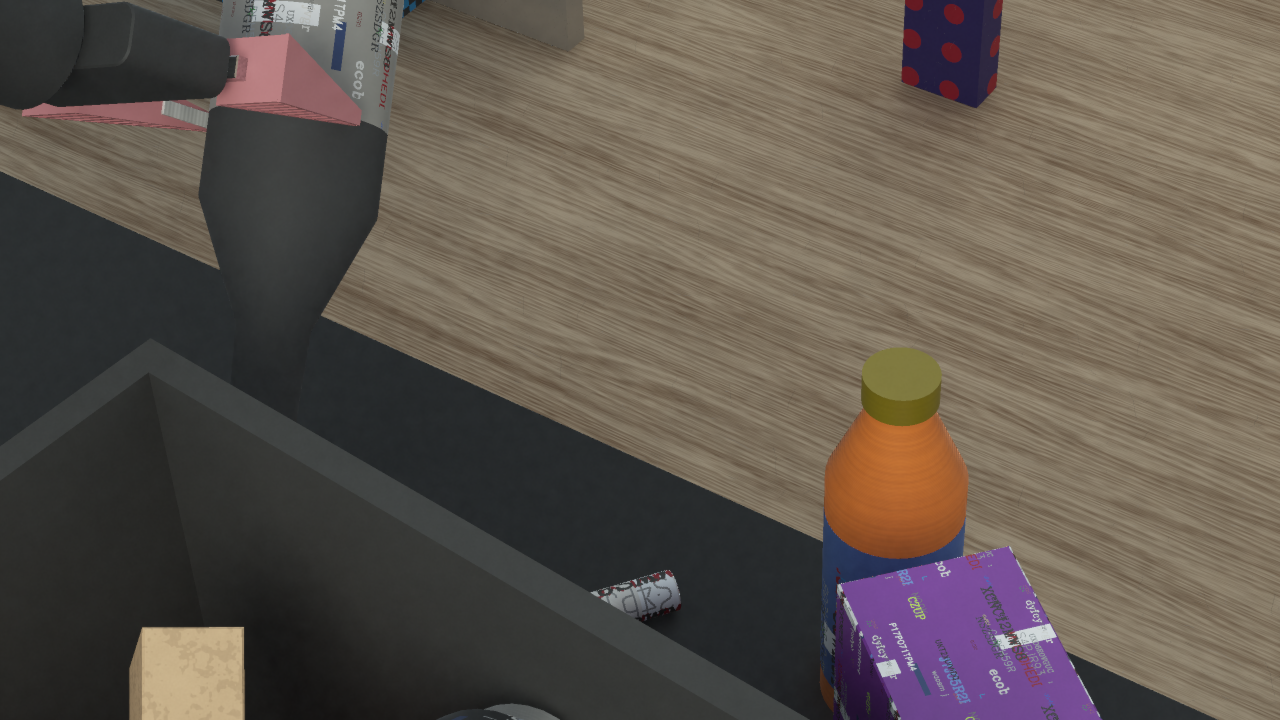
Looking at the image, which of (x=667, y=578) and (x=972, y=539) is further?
(x=972, y=539)

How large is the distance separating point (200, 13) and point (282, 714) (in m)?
2.05

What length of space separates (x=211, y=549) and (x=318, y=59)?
0.22 metres

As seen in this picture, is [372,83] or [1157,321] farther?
[1157,321]

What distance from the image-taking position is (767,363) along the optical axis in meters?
2.44

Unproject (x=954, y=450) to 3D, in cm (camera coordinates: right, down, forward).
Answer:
(12.1, 3.5, 96.6)

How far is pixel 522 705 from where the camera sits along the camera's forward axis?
0.84 metres

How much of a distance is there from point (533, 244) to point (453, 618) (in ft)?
5.76

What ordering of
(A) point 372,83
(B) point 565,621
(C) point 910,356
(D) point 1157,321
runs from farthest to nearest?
(D) point 1157,321, (A) point 372,83, (C) point 910,356, (B) point 565,621

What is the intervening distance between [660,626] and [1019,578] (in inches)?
9.79

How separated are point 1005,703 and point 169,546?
0.32 m

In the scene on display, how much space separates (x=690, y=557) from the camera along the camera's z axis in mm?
1118

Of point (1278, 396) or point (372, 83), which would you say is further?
point (1278, 396)

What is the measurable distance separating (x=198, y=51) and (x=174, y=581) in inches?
7.94

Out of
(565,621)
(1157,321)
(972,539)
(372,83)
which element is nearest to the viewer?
(565,621)

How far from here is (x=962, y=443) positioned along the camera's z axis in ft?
7.70

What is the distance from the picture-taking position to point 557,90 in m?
2.79

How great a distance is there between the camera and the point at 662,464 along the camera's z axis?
2.34 m

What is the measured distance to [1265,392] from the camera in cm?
238.7

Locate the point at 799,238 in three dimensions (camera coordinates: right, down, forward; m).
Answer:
(0.164, -0.125, 2.581)

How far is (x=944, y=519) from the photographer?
0.96m

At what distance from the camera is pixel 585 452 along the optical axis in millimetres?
1171

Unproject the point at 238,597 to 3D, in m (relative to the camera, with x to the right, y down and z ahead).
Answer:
(-0.152, 0.090, 0.946)
